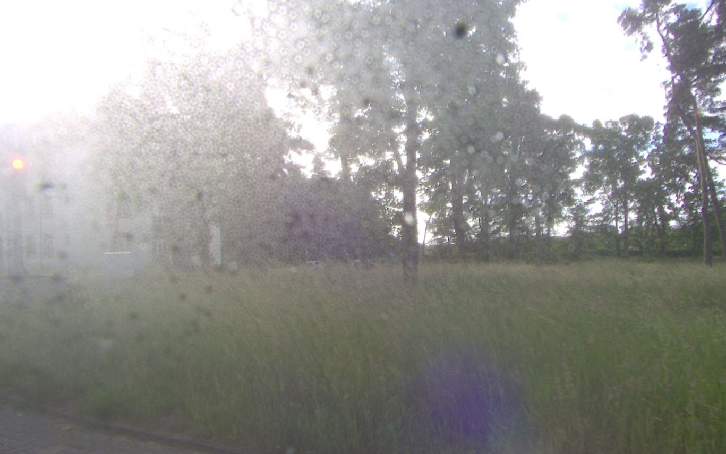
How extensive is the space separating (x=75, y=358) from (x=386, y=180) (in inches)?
598

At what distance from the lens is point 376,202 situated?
828 inches

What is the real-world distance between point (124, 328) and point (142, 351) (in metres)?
0.35

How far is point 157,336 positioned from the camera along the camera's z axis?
5338mm

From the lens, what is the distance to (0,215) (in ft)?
179

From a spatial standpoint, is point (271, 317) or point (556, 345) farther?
point (271, 317)

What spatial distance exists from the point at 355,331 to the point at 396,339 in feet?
2.71

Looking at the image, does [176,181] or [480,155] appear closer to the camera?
[176,181]

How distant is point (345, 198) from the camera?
70.8 feet

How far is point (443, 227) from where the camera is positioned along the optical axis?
51756 millimetres

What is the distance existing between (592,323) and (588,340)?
0.49 metres

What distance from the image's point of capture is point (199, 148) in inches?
605

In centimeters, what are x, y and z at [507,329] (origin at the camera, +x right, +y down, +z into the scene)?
(118, 80, 418)

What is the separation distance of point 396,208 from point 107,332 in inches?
631

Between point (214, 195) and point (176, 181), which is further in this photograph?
point (214, 195)

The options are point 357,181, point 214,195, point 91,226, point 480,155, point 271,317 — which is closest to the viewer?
point 271,317

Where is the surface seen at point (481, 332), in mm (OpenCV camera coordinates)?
(875, 740, 3778)

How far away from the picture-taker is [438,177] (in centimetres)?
2052

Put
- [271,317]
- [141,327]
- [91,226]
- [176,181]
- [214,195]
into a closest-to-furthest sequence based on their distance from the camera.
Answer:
[271,317], [141,327], [176,181], [214,195], [91,226]

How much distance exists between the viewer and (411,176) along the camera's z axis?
1975 cm

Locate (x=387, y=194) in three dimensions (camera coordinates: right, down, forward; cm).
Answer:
(106, -134, 2249)

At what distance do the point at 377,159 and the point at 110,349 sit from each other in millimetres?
18886

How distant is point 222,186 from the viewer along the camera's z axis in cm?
2977
